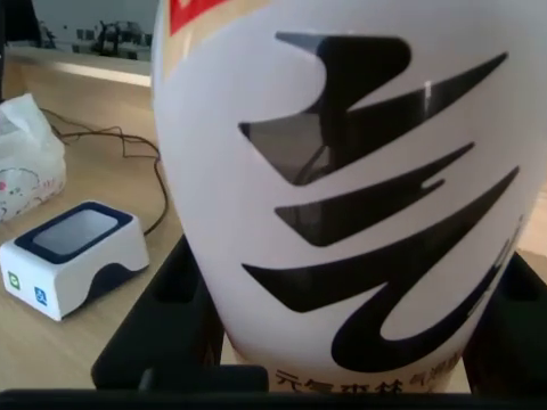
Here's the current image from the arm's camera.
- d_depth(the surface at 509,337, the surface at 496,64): 21mm.
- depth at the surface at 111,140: 884mm.
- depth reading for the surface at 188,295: 87mm.
